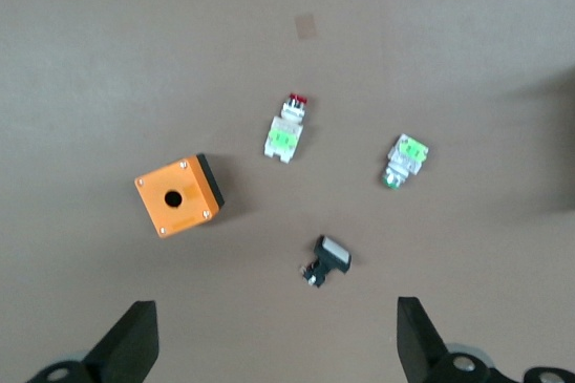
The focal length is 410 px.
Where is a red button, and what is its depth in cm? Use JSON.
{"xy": [286, 132], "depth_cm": 49.6}
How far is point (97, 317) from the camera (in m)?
0.57
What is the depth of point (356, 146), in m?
0.52
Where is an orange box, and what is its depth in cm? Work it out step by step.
Position in the image: (178, 197)
Edge pixels: (147, 209), (214, 181)
Size in pixels = √((214 - 147)² + (209 - 181)²) = 73 px
Physical size ≈ 8.6 cm
Depth = focal length × physical size / size in pixels = 410 × 8.6 / 73 = 48.3 cm
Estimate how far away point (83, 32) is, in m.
0.52
